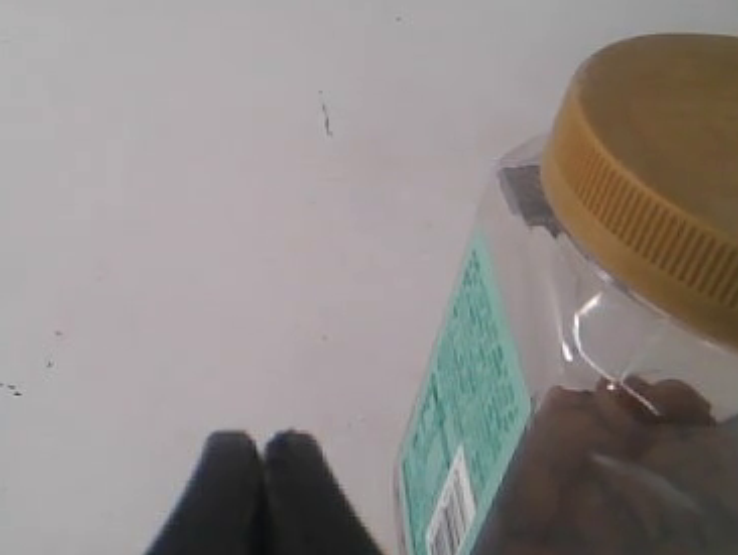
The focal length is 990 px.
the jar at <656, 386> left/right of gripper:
right
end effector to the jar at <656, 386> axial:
58 mm
